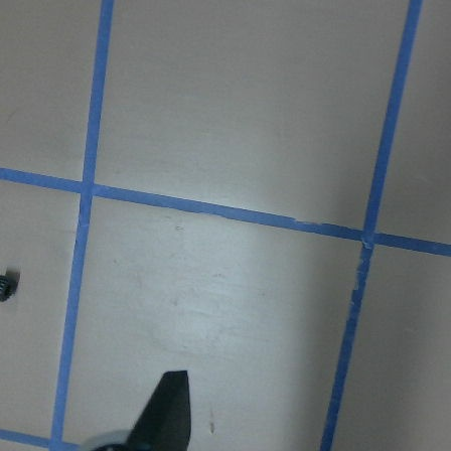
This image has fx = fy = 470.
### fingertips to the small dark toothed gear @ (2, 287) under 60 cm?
yes

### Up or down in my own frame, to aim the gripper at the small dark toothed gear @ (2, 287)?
down

